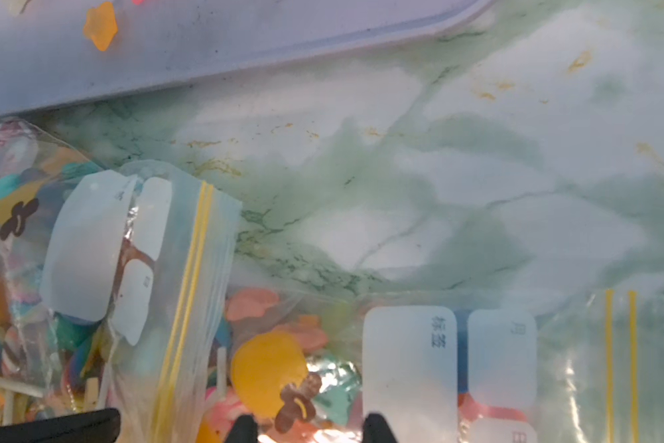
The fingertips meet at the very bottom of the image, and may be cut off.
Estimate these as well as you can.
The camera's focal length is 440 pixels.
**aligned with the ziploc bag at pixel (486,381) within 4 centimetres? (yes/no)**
no

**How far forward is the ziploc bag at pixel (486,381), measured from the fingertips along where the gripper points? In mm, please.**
Around 33 millimetres forward.

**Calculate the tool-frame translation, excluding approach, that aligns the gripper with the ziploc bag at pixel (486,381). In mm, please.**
You'd move 56 millimetres right and 21 millimetres down.

